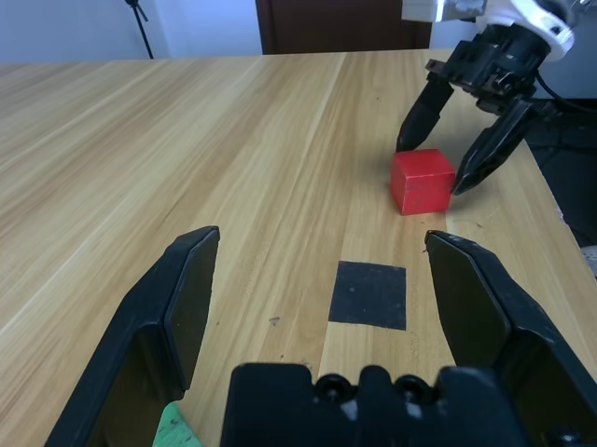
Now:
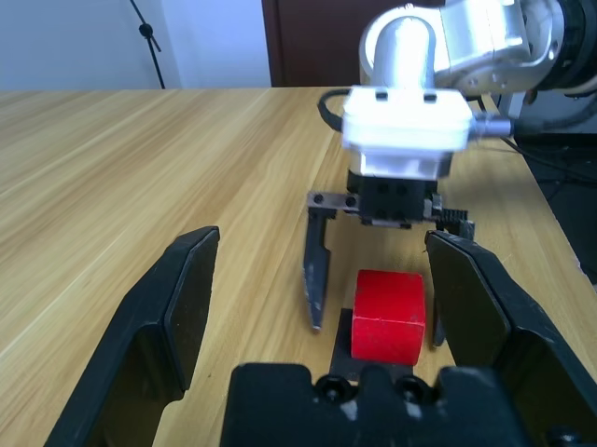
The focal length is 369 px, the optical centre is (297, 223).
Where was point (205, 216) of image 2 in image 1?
[205, 181]
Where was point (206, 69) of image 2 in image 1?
[195, 38]
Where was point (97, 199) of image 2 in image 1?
[97, 168]
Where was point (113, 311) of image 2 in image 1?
[122, 270]
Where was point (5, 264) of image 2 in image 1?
[13, 231]
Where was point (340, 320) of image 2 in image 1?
[338, 271]
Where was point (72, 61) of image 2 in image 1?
[56, 32]
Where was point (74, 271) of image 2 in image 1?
[81, 235]
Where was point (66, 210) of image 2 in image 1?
[67, 180]
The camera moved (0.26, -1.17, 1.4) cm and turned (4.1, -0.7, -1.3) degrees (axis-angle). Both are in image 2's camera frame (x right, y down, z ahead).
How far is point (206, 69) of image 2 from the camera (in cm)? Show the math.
In image 1: (195, 38)
Lens distortion: small
With the camera's turn undone = (195, 38) rotated by (-4.1, 0.7, 1.3) degrees = (207, 68)
Disparity in x = 207 - 206 = 1 px, too small to triangulate
Depth by eye ≈ 235.9 cm
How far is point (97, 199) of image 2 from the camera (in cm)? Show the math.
In image 1: (97, 168)
Lens distortion: small
With the camera's turn undone = (97, 168) rotated by (-4.1, 0.7, 1.3) degrees = (105, 191)
Disparity in x = 105 - 97 = 8 px, too small to triangulate
Depth by eye ≈ 43.3 cm
